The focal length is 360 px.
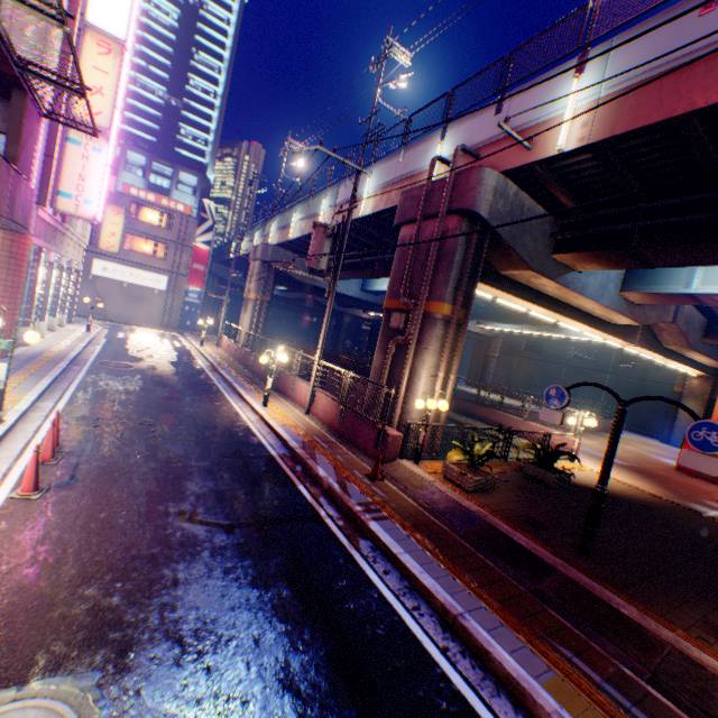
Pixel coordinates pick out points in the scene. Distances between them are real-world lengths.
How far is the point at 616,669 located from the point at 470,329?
132 feet

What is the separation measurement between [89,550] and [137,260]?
36962mm

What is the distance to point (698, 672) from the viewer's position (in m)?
4.66

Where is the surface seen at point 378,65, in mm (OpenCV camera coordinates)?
(1085, -16216, 19844)

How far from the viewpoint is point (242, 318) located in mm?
31828

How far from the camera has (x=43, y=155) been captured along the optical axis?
41.4ft

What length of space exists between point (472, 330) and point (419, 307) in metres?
33.7

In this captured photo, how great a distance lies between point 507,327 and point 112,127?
36.7 m

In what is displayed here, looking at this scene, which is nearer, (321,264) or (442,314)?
(442,314)

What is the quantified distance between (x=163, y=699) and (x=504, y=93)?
50.8 ft

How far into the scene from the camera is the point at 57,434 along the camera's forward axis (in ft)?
24.7

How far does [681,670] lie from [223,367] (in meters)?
20.7

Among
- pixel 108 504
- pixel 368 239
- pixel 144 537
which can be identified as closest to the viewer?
pixel 144 537

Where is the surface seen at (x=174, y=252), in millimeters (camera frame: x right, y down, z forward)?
(-18731, -10760, 36438)

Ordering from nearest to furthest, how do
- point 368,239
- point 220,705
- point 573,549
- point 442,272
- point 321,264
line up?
point 220,705 → point 573,549 → point 442,272 → point 321,264 → point 368,239

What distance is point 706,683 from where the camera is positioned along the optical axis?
4531 millimetres

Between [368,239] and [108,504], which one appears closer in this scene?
[108,504]

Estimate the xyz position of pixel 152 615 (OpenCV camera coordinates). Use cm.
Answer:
(-242, 300, 420)

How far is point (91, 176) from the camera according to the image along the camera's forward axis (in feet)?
46.4

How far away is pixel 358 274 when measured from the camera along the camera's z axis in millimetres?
25891

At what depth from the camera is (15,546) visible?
4.76 metres

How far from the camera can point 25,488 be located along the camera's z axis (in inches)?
230

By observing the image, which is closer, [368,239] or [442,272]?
[442,272]
